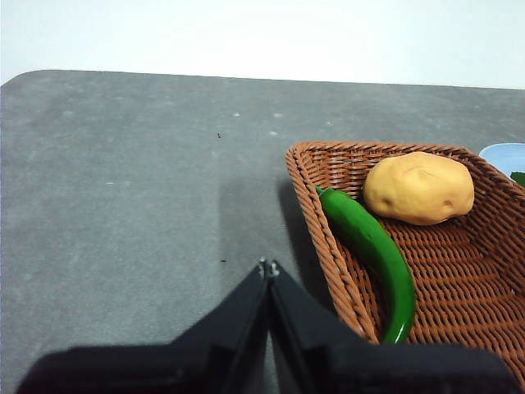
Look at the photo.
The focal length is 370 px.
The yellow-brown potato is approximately 63 millimetres in width.
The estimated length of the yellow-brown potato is 90 millimetres.
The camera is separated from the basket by 313 millimetres.
